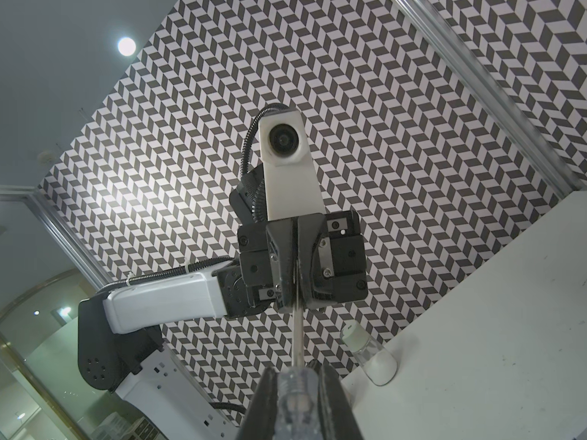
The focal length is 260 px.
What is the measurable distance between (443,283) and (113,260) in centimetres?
87.3

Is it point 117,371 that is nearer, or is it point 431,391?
point 117,371

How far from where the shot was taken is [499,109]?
0.567 metres

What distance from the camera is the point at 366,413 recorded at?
1.502ft

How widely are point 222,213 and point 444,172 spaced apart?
541 mm

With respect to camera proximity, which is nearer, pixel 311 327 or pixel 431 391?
pixel 431 391

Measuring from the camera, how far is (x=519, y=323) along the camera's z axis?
0.360m

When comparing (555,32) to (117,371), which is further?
(555,32)

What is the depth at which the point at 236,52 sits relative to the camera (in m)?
0.621

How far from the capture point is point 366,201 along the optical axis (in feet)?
2.051

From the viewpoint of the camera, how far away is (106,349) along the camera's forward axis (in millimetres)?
325

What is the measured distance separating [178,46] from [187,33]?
0.034 meters

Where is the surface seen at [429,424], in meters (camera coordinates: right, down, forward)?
(0.192, 0.272, 0.348)

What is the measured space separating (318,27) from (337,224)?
56.7 centimetres

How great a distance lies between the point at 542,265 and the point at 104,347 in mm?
658

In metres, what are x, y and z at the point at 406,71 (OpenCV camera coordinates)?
(0.256, -0.313, 0.588)

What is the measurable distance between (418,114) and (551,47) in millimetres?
219

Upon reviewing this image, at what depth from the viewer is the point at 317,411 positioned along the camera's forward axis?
73 millimetres

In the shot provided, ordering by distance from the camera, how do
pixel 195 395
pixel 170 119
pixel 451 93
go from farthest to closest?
1. pixel 170 119
2. pixel 451 93
3. pixel 195 395

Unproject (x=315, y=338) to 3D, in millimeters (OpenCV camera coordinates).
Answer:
(58, 293, 657)

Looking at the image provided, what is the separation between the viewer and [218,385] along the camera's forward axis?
2.243 feet

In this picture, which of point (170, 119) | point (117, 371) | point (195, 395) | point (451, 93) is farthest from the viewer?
point (170, 119)

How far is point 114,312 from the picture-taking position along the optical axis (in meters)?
0.332
